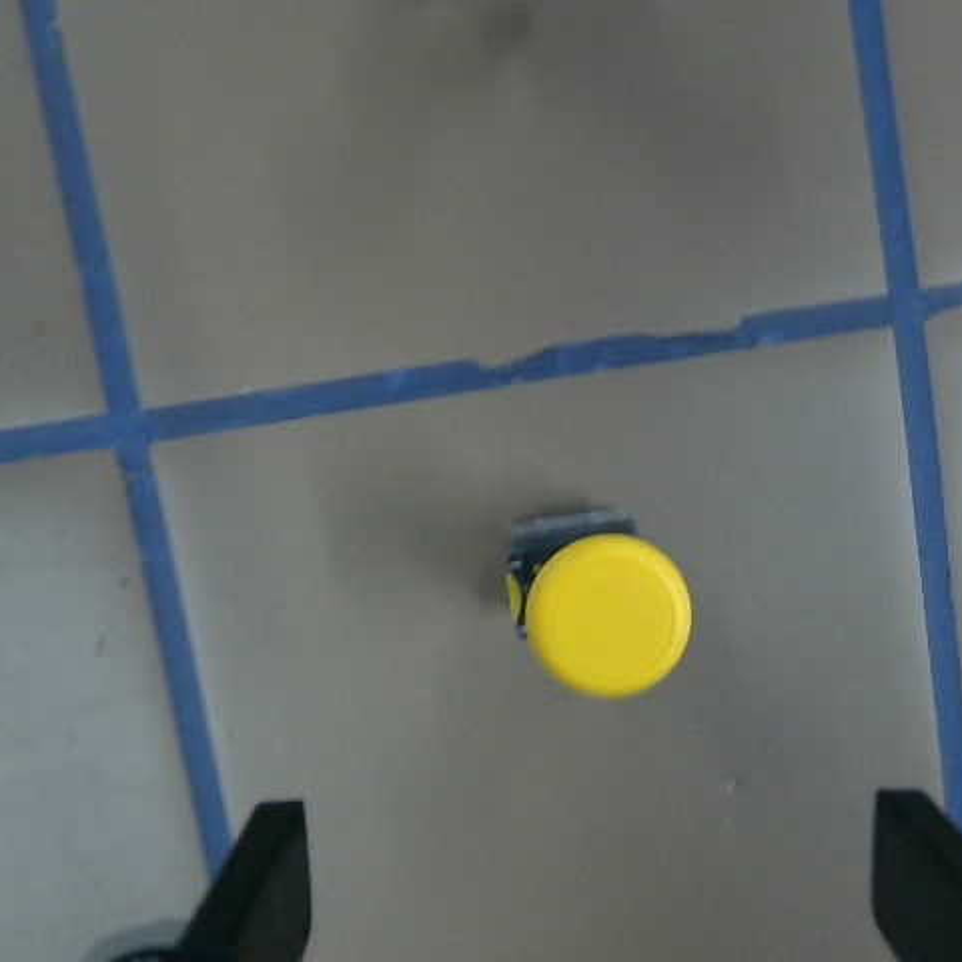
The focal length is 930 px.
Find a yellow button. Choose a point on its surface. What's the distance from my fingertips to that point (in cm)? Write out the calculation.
Where the fingertips would meet: at (583, 816), depth ≈ 16.0 cm
Yellow button: at (606, 620), depth ≈ 21.2 cm
Forward = object depth - fingertip depth = 21.2 - 16.0 = 5.2 cm
Right of the fingertips ≈ 0.9 cm
Down from the fingertips ≈ -2.6 cm
Total distance = sqrt(forward^2 + right^2 + down^2) = sqrt(5.2^2 + 0.9^2 + (-2.6)^2) = 5.9 cm
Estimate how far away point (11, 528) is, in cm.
27.6
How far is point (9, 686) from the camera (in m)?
0.281
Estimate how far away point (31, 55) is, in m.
0.261
